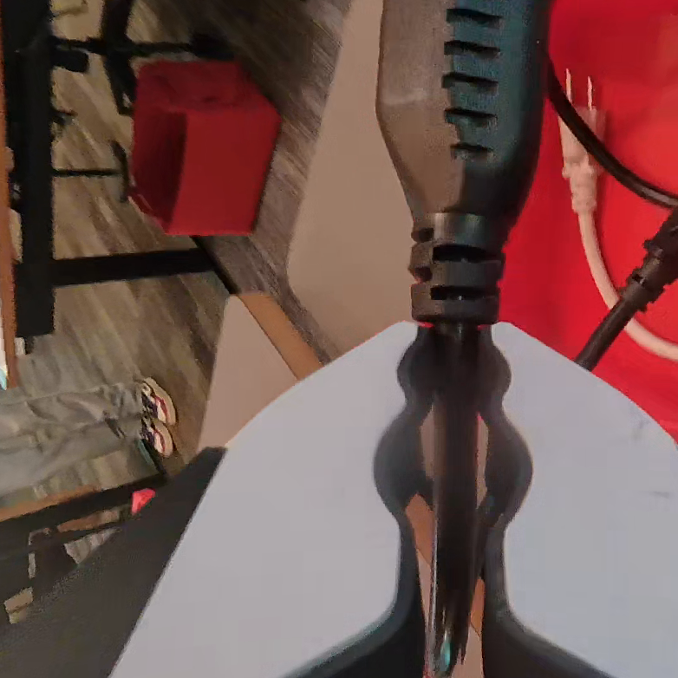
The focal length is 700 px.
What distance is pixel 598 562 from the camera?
0.239 feet

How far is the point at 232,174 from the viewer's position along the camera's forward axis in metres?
2.081

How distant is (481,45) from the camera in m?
0.118

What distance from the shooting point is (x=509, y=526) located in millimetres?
79

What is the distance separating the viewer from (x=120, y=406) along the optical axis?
3.188 meters

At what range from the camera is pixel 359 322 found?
608mm

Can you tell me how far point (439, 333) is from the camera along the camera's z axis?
0.416 feet

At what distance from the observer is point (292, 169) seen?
6.686ft

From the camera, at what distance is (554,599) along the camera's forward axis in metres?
0.069
